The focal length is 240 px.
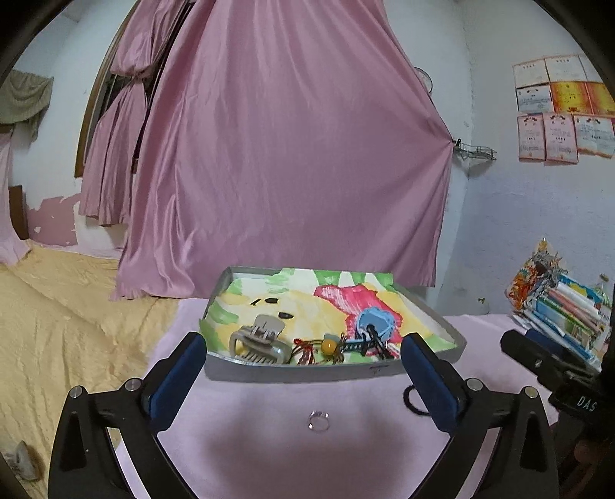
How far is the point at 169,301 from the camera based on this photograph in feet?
2.28

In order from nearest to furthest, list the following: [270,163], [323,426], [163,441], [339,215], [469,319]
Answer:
[163,441]
[323,426]
[469,319]
[270,163]
[339,215]

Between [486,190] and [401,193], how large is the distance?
60.1 centimetres

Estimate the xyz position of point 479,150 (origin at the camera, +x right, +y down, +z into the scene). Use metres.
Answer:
(1.059, -0.712, 1.006)

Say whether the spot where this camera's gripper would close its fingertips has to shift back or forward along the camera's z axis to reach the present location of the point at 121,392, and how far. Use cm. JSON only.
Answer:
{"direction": "back", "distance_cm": 7.7}

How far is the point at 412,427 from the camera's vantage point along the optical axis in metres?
0.18

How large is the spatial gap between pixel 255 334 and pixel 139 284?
74.8 centimetres

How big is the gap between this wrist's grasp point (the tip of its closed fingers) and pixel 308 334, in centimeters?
18.9

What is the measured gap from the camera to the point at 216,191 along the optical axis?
0.91 meters

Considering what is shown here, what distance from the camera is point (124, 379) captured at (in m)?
0.37

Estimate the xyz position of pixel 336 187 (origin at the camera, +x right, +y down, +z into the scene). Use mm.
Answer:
(149, -365, 1033)

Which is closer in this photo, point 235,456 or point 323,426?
point 235,456

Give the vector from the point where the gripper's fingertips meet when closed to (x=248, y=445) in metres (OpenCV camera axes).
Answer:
(-0.044, 0.108, 0.016)

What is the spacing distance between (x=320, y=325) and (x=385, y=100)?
1.16 metres

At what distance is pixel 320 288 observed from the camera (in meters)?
0.44

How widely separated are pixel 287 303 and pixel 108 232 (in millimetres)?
1375

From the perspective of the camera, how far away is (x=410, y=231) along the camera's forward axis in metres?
1.12

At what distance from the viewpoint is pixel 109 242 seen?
1.09 m

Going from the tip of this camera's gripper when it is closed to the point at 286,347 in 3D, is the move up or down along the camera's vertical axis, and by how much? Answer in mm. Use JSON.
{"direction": "down", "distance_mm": 47}

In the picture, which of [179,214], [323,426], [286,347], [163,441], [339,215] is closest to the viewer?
[163,441]

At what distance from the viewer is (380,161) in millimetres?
1022

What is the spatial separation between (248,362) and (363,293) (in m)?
0.30

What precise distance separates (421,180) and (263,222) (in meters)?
0.84

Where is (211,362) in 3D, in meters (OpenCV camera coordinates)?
(-0.086, 0.089, 0.197)

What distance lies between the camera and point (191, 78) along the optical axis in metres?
0.71

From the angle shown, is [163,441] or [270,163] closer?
[163,441]

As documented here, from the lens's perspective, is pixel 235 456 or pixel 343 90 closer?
pixel 235 456
